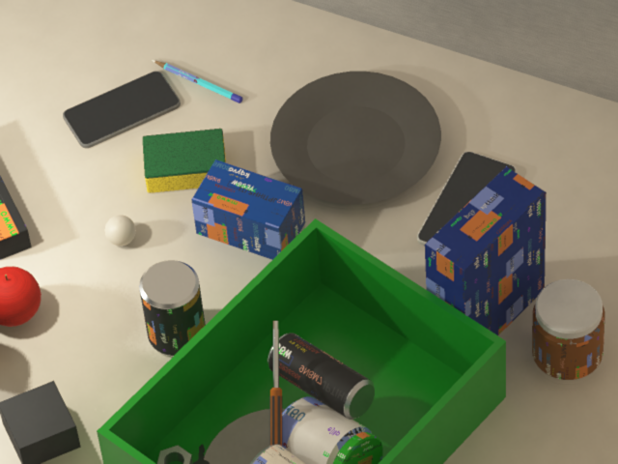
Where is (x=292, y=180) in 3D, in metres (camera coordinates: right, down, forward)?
(-0.022, -0.067, 3.739)

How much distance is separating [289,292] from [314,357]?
0.176 metres

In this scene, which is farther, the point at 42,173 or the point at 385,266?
the point at 42,173

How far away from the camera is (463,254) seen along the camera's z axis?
11.233ft

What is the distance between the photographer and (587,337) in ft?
11.435

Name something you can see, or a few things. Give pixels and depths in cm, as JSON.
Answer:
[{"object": "pencil", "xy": [200, 81], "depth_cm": 386.2}, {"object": "plate", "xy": [355, 137], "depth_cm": 379.6}]

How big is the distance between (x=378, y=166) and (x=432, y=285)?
0.316m

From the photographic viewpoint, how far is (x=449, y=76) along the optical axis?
12.649ft

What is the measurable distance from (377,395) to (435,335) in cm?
10.3

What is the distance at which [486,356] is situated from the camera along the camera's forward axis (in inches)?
135.22

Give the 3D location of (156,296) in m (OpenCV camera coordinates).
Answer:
(-0.186, 0.079, 3.527)

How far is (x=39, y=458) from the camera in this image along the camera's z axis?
3.510 metres

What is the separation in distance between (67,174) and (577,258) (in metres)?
0.682

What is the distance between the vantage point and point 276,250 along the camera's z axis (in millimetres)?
3666

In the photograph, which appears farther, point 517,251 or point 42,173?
point 42,173

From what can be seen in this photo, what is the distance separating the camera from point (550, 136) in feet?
12.415

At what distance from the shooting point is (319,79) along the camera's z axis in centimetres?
383.9
